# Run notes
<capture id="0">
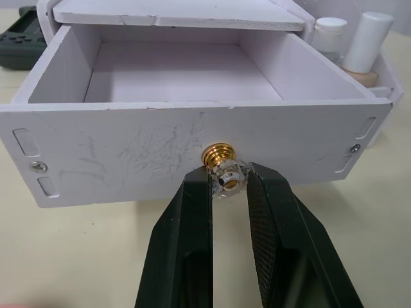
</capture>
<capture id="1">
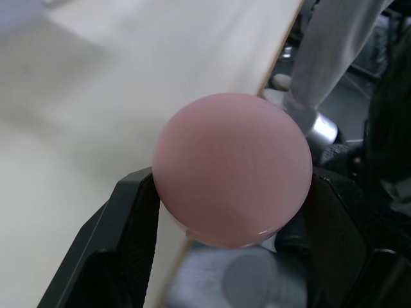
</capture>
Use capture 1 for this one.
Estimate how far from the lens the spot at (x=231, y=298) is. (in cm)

It's about 25.8 cm away.

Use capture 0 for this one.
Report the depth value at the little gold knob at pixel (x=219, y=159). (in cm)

That's 9.4 cm.

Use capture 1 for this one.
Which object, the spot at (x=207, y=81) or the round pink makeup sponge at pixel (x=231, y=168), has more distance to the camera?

The spot at (x=207, y=81) is further.

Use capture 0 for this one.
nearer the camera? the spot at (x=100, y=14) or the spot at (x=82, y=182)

The spot at (x=82, y=182) is the nearer one.

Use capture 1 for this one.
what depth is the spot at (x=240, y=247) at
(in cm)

Roughly 7.7 cm.

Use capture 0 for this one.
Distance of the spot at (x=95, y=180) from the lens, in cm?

The spot at (x=95, y=180) sits about 9.7 cm away.

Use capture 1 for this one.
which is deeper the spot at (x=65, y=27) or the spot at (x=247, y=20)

The spot at (x=247, y=20) is further.

